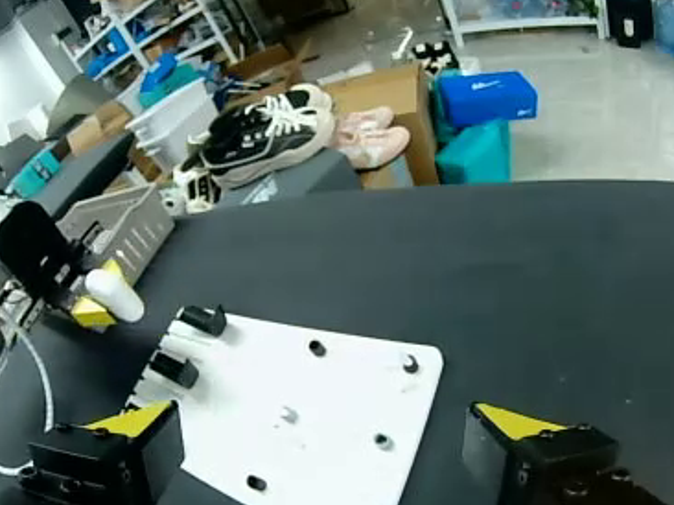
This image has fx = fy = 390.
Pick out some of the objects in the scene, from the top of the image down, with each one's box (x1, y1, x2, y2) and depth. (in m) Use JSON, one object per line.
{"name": "cardboard box", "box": [326, 65, 438, 186], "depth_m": 1.130}
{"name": "blue box", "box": [440, 72, 538, 127], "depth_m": 1.107}
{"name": "white plastic bin", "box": [127, 79, 217, 171], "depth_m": 1.641}
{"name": "black sneaker", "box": [208, 83, 333, 144], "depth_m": 0.832}
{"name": "black sneaker", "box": [201, 96, 335, 188], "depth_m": 0.775}
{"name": "cardboard box", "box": [66, 101, 133, 157], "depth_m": 2.025}
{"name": "pink shoe", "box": [337, 107, 394, 135], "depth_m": 0.975}
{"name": "blue box", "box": [436, 120, 512, 184], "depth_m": 1.125}
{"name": "pink shoe", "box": [337, 127, 411, 171], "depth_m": 0.884}
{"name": "gray plastic crate", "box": [59, 184, 173, 284], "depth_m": 0.529}

